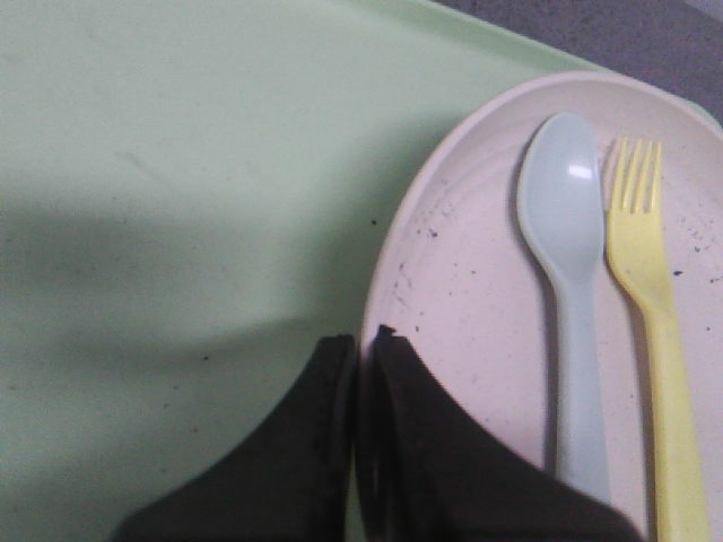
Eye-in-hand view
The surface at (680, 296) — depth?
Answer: Roughly 20.7cm.
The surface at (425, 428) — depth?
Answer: Roughly 8.1cm.
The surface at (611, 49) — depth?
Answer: Roughly 32.7cm.
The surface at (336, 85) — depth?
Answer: Roughly 19.8cm.
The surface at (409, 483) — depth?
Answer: Roughly 7.2cm.
